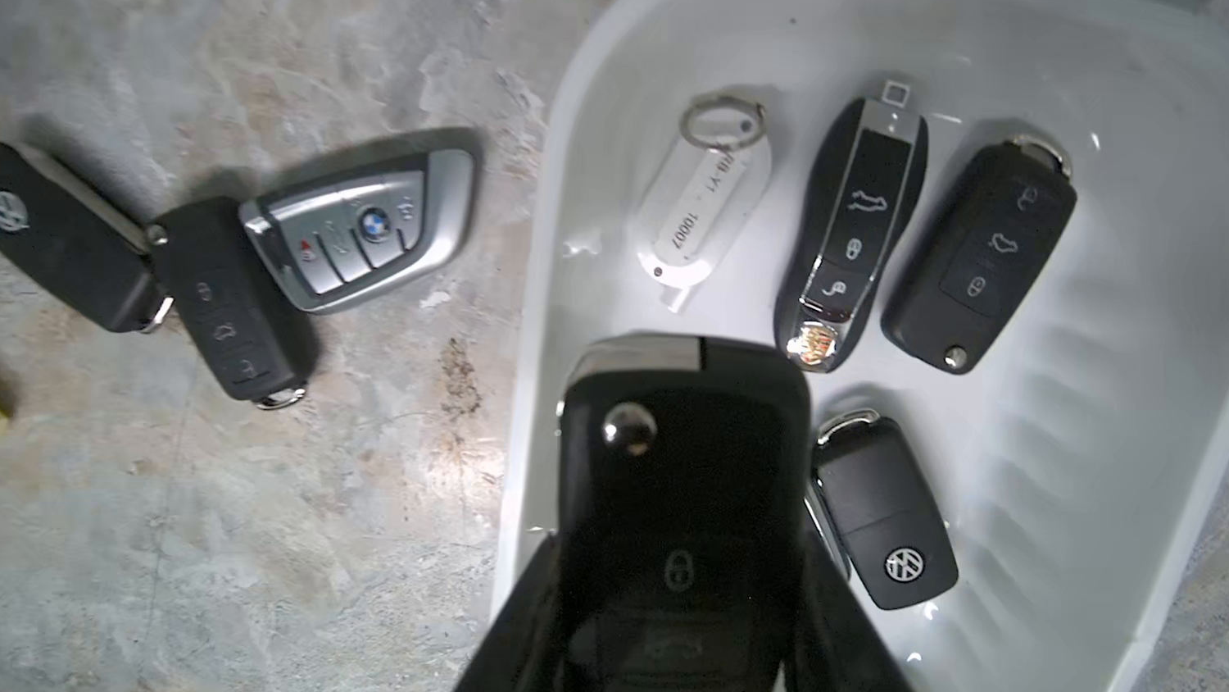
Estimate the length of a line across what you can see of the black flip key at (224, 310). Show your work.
True size ≈ 3.3 cm
Opposite edges: (188, 332), (273, 281)
Size in the image = √((273 - 188)² + (332 - 281)²) = 99 px
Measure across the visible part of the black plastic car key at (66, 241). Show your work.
True size ≈ 3.7 cm
Opposite edges: (34, 281), (102, 198)
Size in the image = √((102 - 34)² + (281 - 198)²) = 107 px
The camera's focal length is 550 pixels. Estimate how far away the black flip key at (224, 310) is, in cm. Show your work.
Depth = focal length · true size / size in the image = 550 · 3.3 / 99 = 18.3 cm
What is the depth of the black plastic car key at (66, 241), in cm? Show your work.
Depth = focal length · true size / size in the image = 550 · 3.7 / 107 = 19.0 cm
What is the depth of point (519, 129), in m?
0.189
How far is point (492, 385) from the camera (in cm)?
20.2
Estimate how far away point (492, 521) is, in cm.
21.0
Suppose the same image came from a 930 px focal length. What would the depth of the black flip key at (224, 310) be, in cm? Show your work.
Depth = focal length · true size / size in the image = 930 · 3.3 / 99 = 31.0 cm
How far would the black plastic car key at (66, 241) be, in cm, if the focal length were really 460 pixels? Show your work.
Depth = focal length · true size / size in the image = 460 · 3.7 / 107 = 15.9 cm
